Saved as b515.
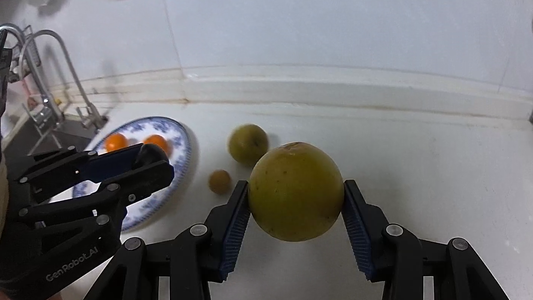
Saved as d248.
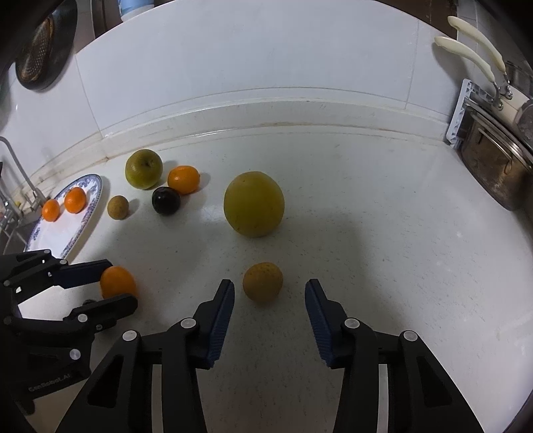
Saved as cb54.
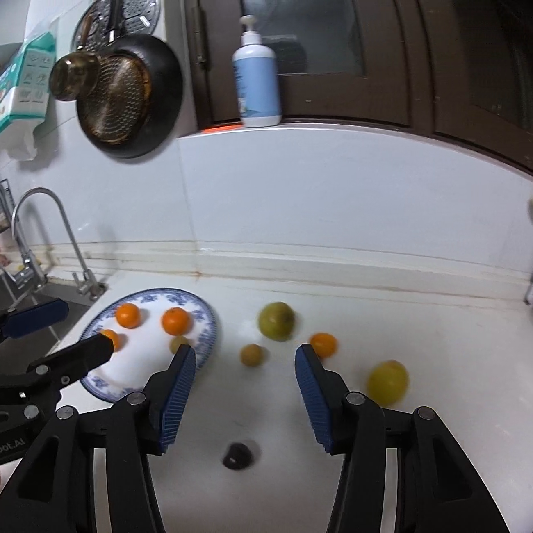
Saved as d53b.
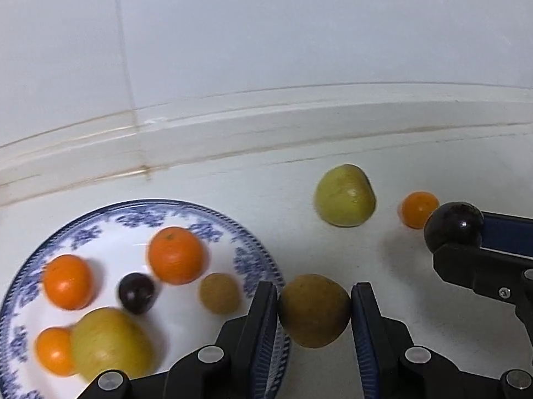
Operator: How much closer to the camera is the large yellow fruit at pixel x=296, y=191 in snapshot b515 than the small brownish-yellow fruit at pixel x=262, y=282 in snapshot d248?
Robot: 31 mm
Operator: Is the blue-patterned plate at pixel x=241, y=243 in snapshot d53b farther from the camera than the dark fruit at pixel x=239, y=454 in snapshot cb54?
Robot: yes
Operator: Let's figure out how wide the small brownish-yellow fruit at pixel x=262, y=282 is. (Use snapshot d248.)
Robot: 25 mm
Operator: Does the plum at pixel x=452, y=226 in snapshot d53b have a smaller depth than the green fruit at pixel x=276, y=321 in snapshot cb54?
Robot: yes
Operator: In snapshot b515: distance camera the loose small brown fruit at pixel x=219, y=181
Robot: 237 mm
